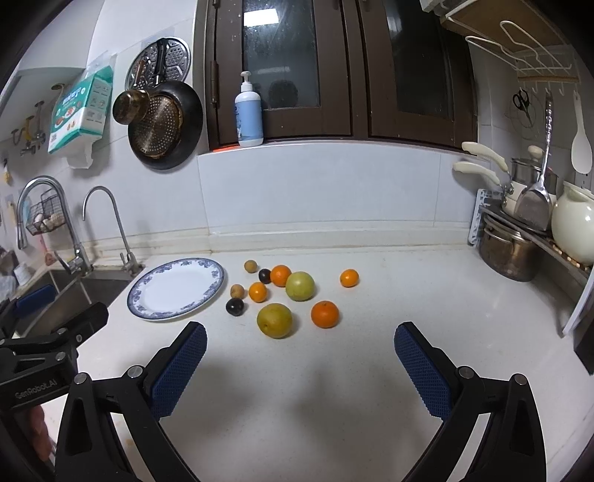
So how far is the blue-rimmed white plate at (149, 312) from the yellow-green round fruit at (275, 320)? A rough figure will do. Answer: 25 centimetres
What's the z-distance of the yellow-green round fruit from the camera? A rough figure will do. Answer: 29 centimetres
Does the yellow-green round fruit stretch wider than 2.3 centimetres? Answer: Yes
